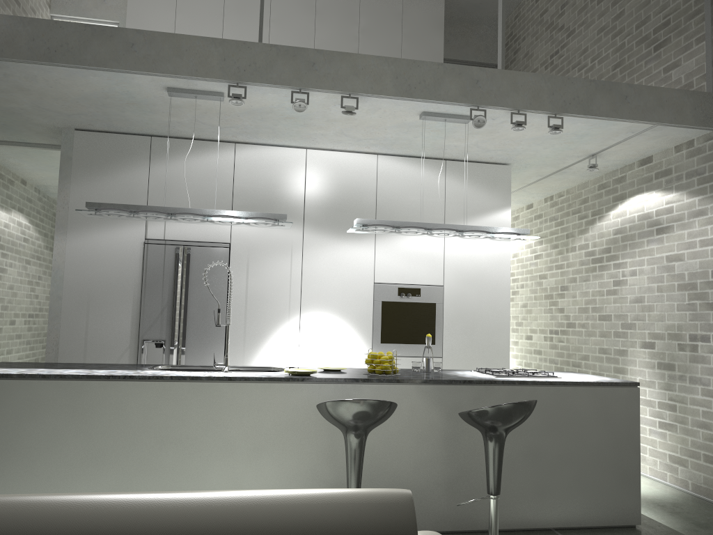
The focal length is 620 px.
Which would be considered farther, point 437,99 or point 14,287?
point 14,287

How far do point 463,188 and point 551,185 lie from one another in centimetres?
160

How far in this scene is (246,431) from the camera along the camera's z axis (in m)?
3.78

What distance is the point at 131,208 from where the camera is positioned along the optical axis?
439cm

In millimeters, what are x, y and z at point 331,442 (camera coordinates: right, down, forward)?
(-159, 1093, 3868)

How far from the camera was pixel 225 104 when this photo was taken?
4824 millimetres

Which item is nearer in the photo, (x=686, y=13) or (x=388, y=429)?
(x=388, y=429)

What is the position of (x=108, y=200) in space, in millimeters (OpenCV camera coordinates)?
(-2237, -599, 5564)

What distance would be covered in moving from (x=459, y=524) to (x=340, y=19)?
263 inches

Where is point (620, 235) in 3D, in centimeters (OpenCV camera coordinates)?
(268, -32, 626)

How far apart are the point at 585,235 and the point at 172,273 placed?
14.6ft

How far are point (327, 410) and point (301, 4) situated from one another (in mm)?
6549

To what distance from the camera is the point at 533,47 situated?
8.43 meters

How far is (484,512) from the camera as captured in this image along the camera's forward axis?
401 centimetres

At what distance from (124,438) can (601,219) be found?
5.20 m

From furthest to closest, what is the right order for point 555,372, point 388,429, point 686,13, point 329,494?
point 686,13 → point 555,372 → point 388,429 → point 329,494

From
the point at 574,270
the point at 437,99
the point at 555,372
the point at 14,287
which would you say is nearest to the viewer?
the point at 437,99

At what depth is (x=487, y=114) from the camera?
4877 mm

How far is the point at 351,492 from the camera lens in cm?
228

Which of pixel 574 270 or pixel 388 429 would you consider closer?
pixel 388 429

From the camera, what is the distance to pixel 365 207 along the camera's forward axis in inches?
236

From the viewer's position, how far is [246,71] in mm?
4371

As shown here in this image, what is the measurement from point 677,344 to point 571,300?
181 centimetres
